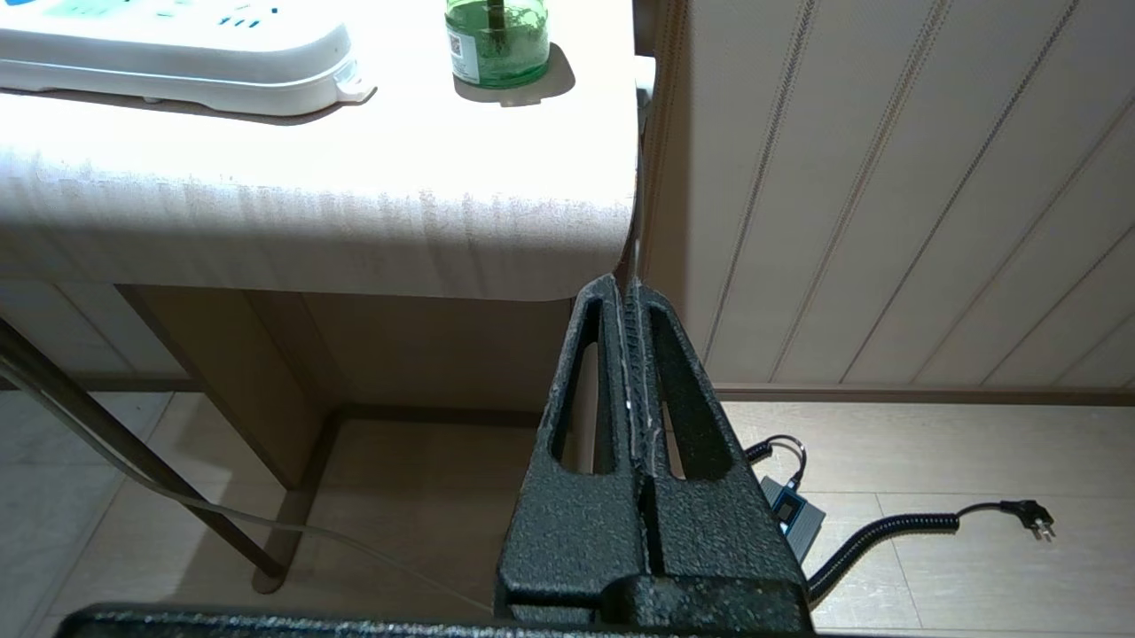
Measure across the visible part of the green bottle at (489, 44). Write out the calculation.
True size ≈ 3.5 cm
Endpoints: (450, 44), (548, 44)
Size in the image = 548 − 450 = 98 px
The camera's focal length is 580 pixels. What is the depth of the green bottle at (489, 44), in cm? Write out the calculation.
Distance = focal length × true size ÷ size in the image = 580 × 3.5 ÷ 98 = 20.7 cm
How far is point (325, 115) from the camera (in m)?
0.198
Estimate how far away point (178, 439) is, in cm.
90.6
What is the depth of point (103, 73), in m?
0.185
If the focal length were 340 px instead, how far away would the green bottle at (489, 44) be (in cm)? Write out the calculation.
Distance = focal length × true size ÷ size in the image = 340 × 3.5 ÷ 98 = 12.1 cm
